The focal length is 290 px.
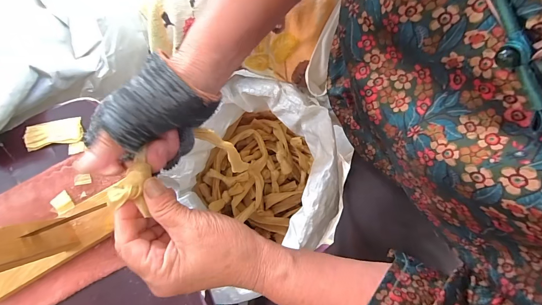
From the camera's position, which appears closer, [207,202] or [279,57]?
[279,57]

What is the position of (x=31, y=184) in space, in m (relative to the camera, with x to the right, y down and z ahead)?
(-0.284, 0.038, 0.342)

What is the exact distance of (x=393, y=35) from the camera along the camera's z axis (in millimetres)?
198

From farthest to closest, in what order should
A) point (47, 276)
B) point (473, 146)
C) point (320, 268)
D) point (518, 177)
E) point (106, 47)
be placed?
point (106, 47), point (47, 276), point (320, 268), point (473, 146), point (518, 177)

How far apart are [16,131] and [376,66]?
1.368 feet

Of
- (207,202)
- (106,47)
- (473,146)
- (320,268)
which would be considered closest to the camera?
(473,146)

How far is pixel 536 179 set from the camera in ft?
0.488

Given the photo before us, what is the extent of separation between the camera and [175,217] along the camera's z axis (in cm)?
22.2

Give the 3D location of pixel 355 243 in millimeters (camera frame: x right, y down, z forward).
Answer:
(106, 114, 369)

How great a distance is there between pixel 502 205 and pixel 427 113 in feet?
0.238

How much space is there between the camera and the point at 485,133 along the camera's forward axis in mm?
175

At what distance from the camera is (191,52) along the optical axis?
0.766ft

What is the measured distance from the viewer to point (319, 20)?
0.384m

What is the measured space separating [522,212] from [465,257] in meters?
0.095

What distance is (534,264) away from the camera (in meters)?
0.183

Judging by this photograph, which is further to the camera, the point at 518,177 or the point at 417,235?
the point at 417,235

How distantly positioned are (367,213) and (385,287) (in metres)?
0.145

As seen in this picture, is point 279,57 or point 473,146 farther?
point 279,57

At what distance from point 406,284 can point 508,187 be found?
12.8cm

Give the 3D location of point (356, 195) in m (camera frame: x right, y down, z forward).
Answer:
(0.118, 0.059, 0.403)

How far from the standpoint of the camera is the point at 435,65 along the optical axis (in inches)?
7.45

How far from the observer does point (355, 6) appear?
20.7cm
